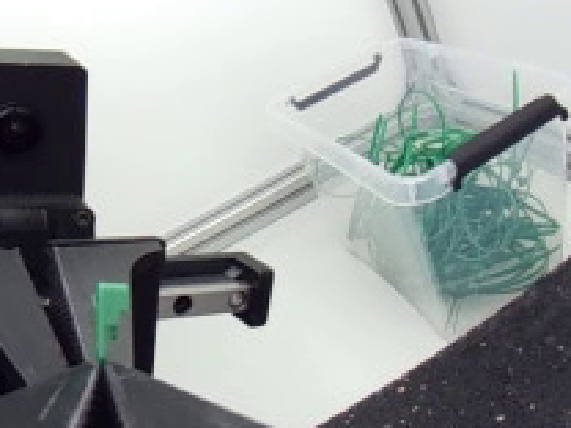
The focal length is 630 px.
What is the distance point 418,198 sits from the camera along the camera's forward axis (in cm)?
41.4

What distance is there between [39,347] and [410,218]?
35.9 centimetres

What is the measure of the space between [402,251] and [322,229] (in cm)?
24.1

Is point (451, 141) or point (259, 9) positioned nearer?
point (451, 141)

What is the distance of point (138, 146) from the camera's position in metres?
0.75

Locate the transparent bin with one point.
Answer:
[448, 176]

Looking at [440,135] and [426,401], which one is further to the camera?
[440,135]

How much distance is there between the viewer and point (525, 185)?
48.8cm

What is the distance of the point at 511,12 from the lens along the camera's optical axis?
657 millimetres

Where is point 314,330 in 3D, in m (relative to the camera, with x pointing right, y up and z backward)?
(0.030, -0.111, -0.598)

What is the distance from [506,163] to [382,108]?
0.24 m

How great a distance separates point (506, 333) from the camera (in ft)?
1.60

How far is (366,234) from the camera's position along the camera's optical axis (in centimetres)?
58.7

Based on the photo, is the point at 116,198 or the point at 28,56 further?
the point at 116,198

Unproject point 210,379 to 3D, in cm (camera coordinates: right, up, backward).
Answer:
(-6.9, -16.1, -58.8)

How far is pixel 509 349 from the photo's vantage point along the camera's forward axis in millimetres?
473

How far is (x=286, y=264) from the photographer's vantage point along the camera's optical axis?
27.98 inches

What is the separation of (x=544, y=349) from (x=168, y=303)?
1.218 feet
